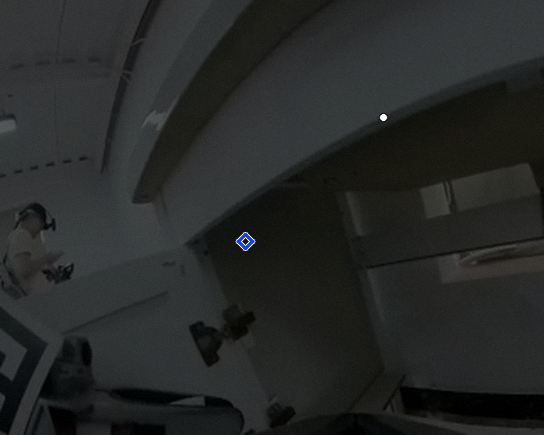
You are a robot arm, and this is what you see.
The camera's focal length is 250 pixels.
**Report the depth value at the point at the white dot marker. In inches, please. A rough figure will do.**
Looks like 5 inches.

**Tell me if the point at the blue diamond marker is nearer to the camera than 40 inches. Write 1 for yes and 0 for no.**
1

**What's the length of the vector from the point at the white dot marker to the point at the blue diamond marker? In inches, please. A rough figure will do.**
It comes to 14 inches.

